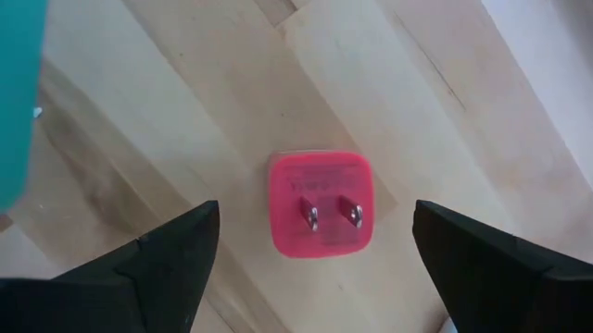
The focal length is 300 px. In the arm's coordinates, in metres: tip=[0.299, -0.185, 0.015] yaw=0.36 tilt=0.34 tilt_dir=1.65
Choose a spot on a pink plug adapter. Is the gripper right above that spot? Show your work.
Pink plug adapter: pixel (321, 203)
Spot straight below the gripper: (324, 215)
Gap right in the picture ~ -0.004 m
Gap up in the picture ~ 0.007 m
Picture right, in the arm's axes = (cos(yaw), sin(yaw)) = (cos(0.36), sin(0.36)) = (0.936, 0.352)
Picture up, in the arm's axes = (-sin(yaw), cos(yaw)) = (-0.352, 0.936)
Move = gap right * picture right + gap up * picture up = -0.004 * (0.936, 0.352) + 0.007 * (-0.352, 0.936) = (-0.006, 0.005) m
New position = tip + move = (0.299, -0.185) + (-0.006, 0.005) = (0.293, -0.180) m
Length of the move = sqrt((-0.006)**2 + 0.005**2) = 0.008 m
Lined up (within 0.02 m)? 0.008 < 0.02, so yes
